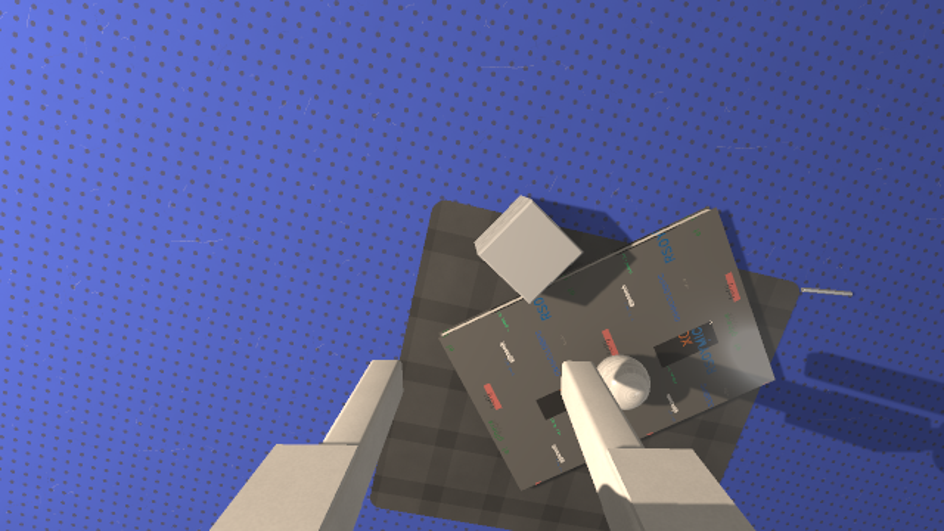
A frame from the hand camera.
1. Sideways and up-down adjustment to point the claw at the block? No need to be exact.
3 cm to the right, 4 cm up
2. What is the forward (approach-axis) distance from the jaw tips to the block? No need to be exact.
10 cm
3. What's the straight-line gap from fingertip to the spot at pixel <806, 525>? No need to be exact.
42 cm
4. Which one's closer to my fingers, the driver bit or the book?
the book
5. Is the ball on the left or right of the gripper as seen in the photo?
right
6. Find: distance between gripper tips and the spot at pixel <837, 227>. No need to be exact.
33 cm
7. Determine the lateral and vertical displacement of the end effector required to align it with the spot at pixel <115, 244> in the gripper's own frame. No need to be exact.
27 cm to the left, 4 cm up
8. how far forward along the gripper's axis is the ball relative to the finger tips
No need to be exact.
11 cm
